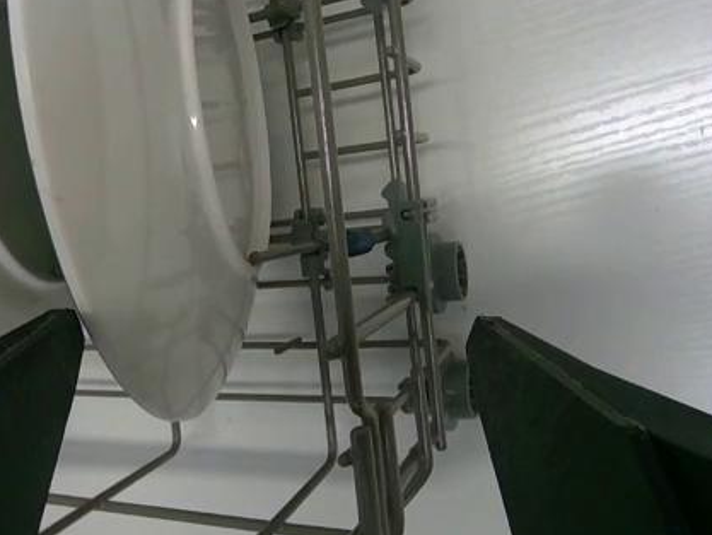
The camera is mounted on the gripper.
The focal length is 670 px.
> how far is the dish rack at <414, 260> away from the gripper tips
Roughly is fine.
Approx. 107 millimeters
